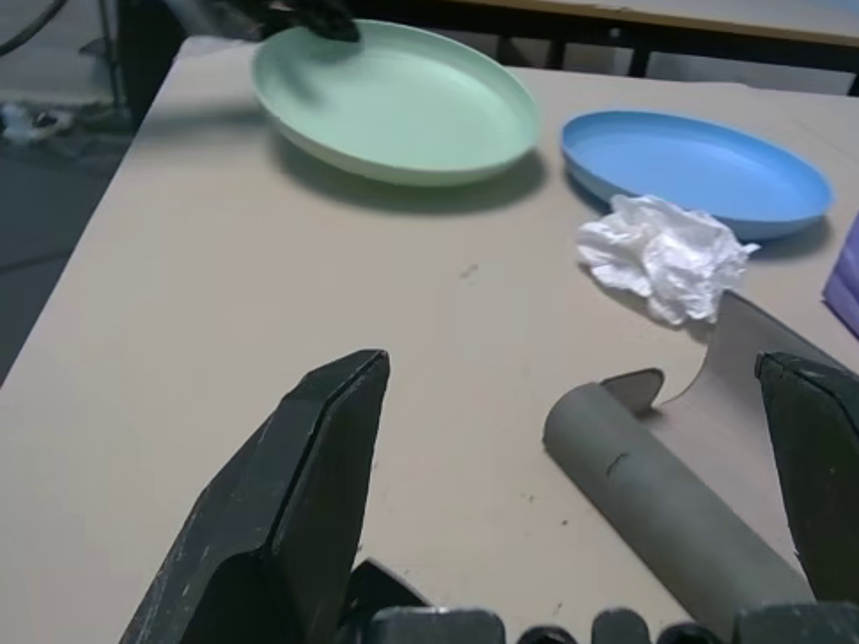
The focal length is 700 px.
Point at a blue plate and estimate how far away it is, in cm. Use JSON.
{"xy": [705, 165], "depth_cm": 52.7}
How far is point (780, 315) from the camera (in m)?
0.369
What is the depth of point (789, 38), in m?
1.298
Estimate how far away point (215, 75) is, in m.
0.541
